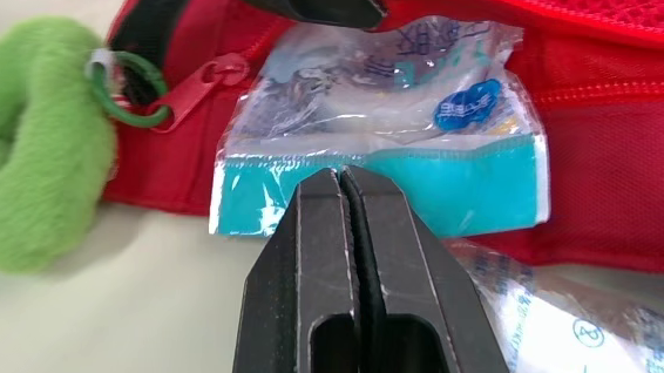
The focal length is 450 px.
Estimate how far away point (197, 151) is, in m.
0.13
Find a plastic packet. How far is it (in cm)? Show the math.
Position in the image: (418, 104)
Edges: (231, 125), (539, 127)
Size in the image = √((539 − 231)² + (127 − 125)²) = 308 px
Physical size ≈ 7.0 cm
Distance = focal length × physical size / size in the image = 450 × 7.0 / 308 = 10.2 cm
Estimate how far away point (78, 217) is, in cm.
11.9
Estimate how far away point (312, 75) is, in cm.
12.4
